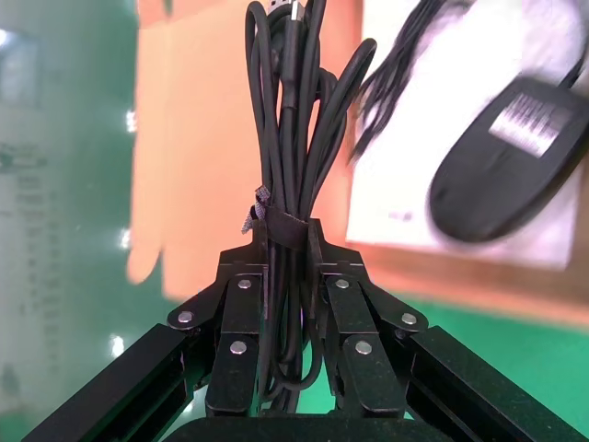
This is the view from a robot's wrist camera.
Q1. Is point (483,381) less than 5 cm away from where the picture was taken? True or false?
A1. false

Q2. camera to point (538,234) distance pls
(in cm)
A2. 24.2 cm

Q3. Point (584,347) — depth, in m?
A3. 0.234 m

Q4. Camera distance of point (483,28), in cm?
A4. 25.7 cm

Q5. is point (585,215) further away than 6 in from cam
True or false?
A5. true

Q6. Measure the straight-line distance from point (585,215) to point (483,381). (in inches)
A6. 7.2 in

